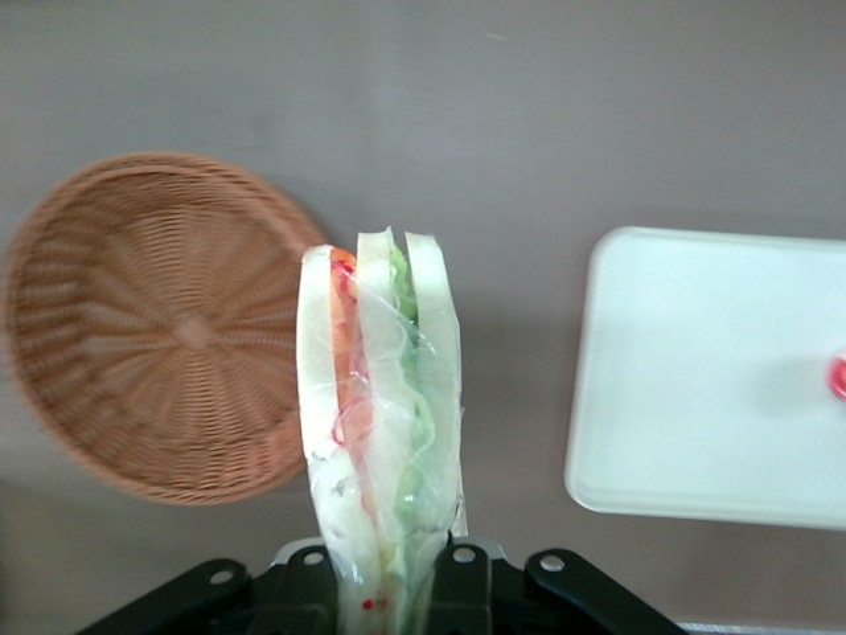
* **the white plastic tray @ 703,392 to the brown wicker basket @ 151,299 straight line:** 506 mm
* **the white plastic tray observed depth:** 468 mm
